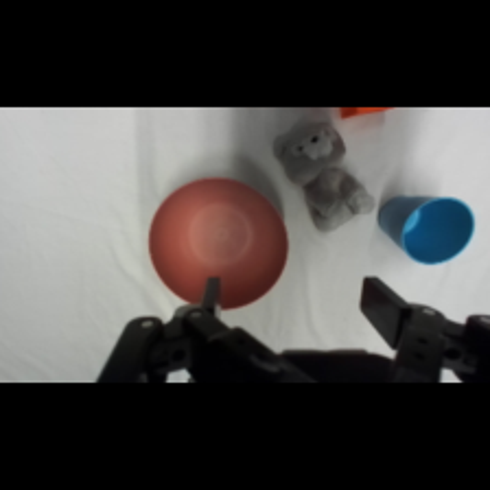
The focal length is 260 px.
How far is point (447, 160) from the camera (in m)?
0.35
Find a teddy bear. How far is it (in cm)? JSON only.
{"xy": [320, 176], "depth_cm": 31.6}
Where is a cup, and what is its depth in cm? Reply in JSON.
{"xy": [427, 228], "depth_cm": 35.4}
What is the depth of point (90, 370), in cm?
47.2
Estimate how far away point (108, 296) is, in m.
0.42
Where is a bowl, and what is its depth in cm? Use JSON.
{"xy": [219, 241], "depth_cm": 39.4}
